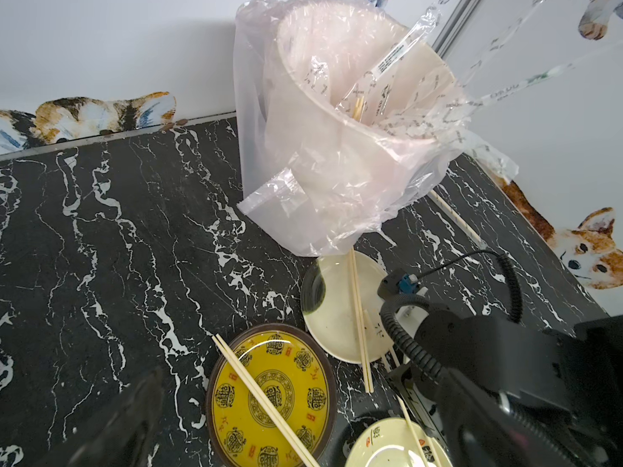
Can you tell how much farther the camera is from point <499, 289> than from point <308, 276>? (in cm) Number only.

10.7

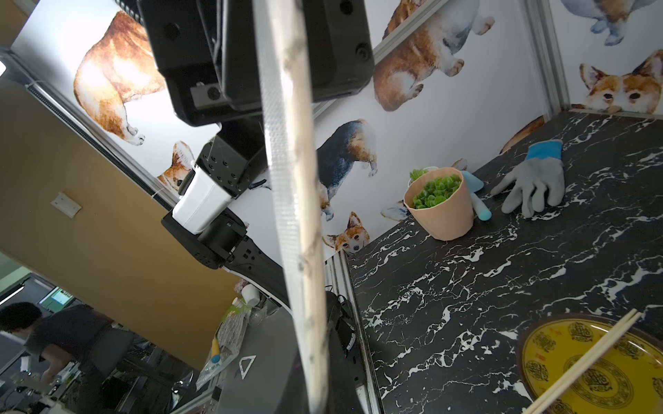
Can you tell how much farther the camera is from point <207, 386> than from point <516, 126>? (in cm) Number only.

10.2

